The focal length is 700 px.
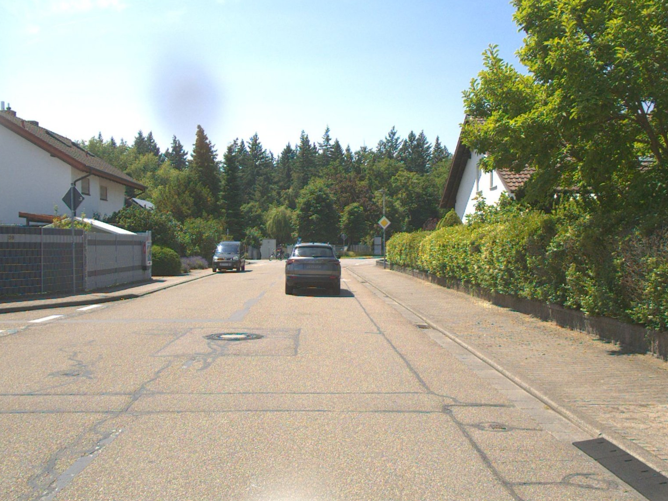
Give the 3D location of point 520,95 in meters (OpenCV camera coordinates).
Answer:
(3.05, -2.42, 11.60)

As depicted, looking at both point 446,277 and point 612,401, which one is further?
point 446,277

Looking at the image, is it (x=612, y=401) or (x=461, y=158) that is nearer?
(x=612, y=401)

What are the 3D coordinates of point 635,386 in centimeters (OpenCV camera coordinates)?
(324, 140, 767)

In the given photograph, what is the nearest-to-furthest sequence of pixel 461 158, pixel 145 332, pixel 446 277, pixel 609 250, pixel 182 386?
pixel 182 386 → pixel 609 250 → pixel 145 332 → pixel 446 277 → pixel 461 158

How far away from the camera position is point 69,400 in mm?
6565

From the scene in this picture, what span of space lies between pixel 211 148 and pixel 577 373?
60661 mm

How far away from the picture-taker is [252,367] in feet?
28.4

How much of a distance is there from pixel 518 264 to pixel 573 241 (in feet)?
9.58

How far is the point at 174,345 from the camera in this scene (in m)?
10.4

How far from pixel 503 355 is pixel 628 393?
2575 mm

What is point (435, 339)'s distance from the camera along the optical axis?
39.0 feet

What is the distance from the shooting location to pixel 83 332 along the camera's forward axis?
1194 cm

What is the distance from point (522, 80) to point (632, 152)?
2657 millimetres

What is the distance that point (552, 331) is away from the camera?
12.4 m

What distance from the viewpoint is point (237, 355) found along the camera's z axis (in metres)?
9.69

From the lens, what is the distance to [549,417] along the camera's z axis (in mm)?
6564

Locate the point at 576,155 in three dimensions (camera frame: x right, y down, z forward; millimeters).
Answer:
(4683, -1755, 13715)

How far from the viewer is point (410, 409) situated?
6761mm

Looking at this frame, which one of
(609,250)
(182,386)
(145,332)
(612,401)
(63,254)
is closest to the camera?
(612,401)

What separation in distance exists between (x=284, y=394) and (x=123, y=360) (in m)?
3.01

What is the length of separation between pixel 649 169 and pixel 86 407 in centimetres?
983
